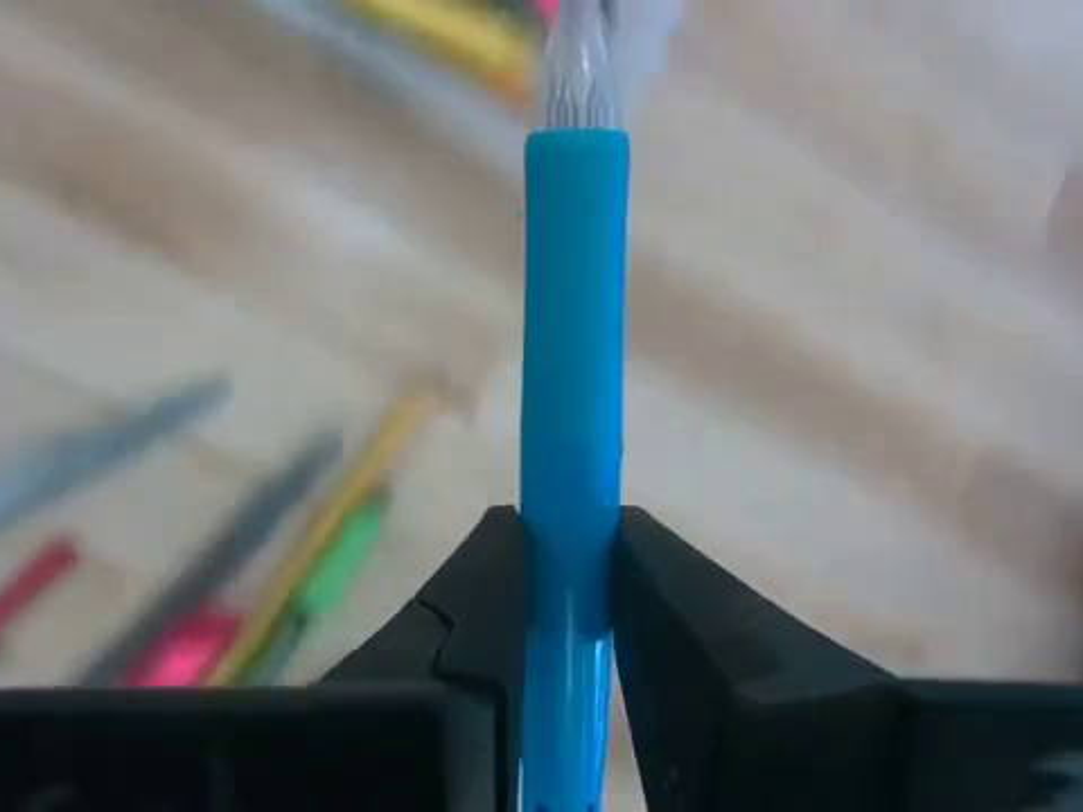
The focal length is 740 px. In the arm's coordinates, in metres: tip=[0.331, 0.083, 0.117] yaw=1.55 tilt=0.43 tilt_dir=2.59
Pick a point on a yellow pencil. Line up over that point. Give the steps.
Yellow pencil: pixel (414, 407)
Spot straight below the gripper: (426, 471)
Offset right in the picture ≈ -0.004 m
Offset up in the picture ≈ 0.021 m
Picture right, in the arm's axes = (cos(yaw), sin(yaw)) = (cos(1.55), sin(1.55)) = (0.021, 1.000)
Picture up, in the arm's axes = (-sin(yaw), cos(yaw)) = (-1.000, 0.021)
Move = offset right × picture right + offset up × picture up = -0.004 × (0.021, 1.000) + 0.021 × (-1.000, 0.021) = (-0.021, -0.004) m
Goal = tip + move = (0.331, 0.083) + (-0.021, -0.004) = (0.310, 0.079) m
Length of the move = √((-0.021)² + (-0.004)²) = 0.021 m
Already lined up (within 0.02 m)? 0.021 ≥ 0.02, so no
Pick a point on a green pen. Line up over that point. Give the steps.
Green pen: pixel (323, 587)
Spot straight below the gripper: (426, 471)
Offset right in the picture ≈ -0.033 m
Offset up in the picture ≈ -0.035 m
Picture right, in the arm's axes = (cos(yaw), sin(yaw)) = (cos(1.55), sin(1.55)) = (0.021, 1.000)
Picture up, in the arm's axes = (-sin(yaw), cos(yaw)) = (-1.000, 0.021)
Move = offset right × picture right + offset up × picture up = -0.033 × (0.021, 1.000) + (-0.035) × (-1.000, 0.021) = (0.034, -0.034) m
Goal = tip + move = (0.331, 0.083) + (0.034, -0.034) = (0.365, 0.049) m
Length of the move = √(0.034² + (-0.034)²) = 0.048 m
Already lined up (within 0.02 m)? 0.048 ≥ 0.02, so no
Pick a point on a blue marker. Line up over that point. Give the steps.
Blue marker: pixel (574, 156)
Spot straight below the gripper: (426, 471)
Offset right in the picture ≈ -0.005 m (as if seen from straight overhead; perspective puts the point's pixel right of the landing spot)
Offset up in the picture ≈ 0.049 m
Picture right, in the arm's axes = (cos(yaw), sin(yaw)) = (cos(1.55), sin(1.55)) = (0.021, 1.000)
Picture up, in the arm's axes = (-sin(yaw), cos(yaw)) = (-1.000, 0.021)
Move = offset right × picture right + offset up × picture up = -0.005 × (0.021, 1.000) + 0.049 × (-1.000, 0.021) = (-0.049, -0.004) m
Goal = tip + move = (0.331, 0.083) + (-0.049, -0.004) = (0.282, 0.079) m
Length of the move = √((-0.049)² + (-0.004)²) = 0.049 m
Already lined up (within 0.02 m)? 0.049 ≥ 0.02, so no
